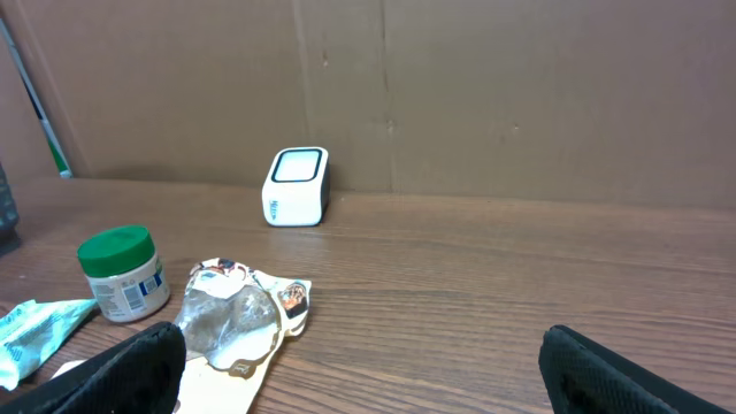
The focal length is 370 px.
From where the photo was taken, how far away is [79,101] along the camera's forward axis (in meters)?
0.811

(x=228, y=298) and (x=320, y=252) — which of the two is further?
(x=320, y=252)

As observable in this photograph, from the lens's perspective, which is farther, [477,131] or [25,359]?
[477,131]

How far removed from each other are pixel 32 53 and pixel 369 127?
763mm

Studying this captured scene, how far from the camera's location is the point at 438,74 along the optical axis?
1.846 ft

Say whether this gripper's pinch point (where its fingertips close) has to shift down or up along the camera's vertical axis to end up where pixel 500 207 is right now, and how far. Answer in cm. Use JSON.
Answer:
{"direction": "up", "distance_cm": 3.2}

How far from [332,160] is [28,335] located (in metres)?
0.468

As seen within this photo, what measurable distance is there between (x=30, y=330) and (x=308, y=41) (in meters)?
0.510

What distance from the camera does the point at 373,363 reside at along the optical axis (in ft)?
1.064

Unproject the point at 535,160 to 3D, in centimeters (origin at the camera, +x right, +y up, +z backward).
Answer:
(26.4, 7.0, -57.5)

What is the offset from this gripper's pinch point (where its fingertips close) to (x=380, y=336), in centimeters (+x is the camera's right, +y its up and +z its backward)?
(1.5, -8.9, -25.9)

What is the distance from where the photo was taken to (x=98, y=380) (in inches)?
2.59

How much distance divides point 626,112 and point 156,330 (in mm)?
612

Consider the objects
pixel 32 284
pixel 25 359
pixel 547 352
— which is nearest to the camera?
pixel 547 352

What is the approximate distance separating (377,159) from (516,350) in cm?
40.2

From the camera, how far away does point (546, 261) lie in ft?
1.456

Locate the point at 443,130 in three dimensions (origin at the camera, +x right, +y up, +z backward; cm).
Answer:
(12.6, 12.0, -59.7)

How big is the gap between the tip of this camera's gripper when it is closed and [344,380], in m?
0.244

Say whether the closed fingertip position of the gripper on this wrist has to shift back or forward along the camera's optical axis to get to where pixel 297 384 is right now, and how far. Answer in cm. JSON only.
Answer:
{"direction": "forward", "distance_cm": 21.6}

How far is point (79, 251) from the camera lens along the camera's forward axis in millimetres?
375

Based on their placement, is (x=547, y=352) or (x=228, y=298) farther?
(x=228, y=298)

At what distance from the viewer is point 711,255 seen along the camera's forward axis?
431 mm

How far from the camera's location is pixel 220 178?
2.557ft

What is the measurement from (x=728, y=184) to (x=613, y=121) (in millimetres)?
178

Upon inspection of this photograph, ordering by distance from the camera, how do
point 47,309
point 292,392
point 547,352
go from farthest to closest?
1. point 47,309
2. point 292,392
3. point 547,352

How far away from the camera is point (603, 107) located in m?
0.517

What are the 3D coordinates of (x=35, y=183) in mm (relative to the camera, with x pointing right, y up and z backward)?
(-776, 52, -870)
